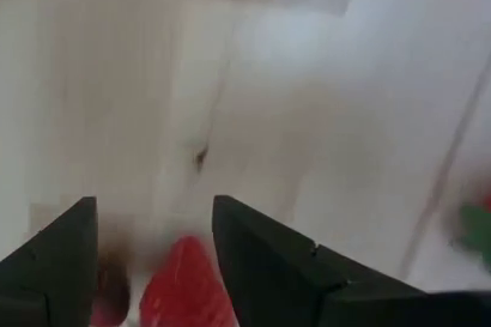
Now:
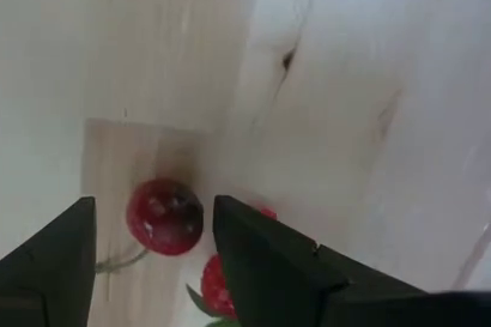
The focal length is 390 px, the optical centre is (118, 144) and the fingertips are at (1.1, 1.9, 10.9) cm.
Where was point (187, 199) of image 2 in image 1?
[117, 279]
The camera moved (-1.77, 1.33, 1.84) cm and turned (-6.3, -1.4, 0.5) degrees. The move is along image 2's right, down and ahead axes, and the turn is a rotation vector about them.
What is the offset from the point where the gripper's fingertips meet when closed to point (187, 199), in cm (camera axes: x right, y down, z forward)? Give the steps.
Match in image 1: (117, 279)
Lens distortion: small
Corrected for the turn = (117, 279) rotated by (6.3, 1.4, -0.5) degrees = (127, 233)
Parallax in x = 127 - 187 = -60 px
Pixels from centre = 127 - 118 = 9 px
Depth = (focal length * move right - pixels from centre * move ahead) / parallax = (390 * (-1.77) - 9 * 1.84) / (-60) = (-690.3 - 16.56) / (-60) = -706.86 / (-60) = 11.8 cm
Right of the camera = (x - centre x) * depth / focal length = (187 - 118) * 11.8 / 390 = 2.1 cm
Down from the camera = (y - centre y) * depth / focal length = (199 - 144) * 11.8 / 390 = 1.7 cm
Offset = (right, down, depth) - fingertips = (2.1, 1.7, 11.8) - (1.1, 1.9, 10.9) = (1.0, -0.2, 0.9) cm
Between the fingers? maybe
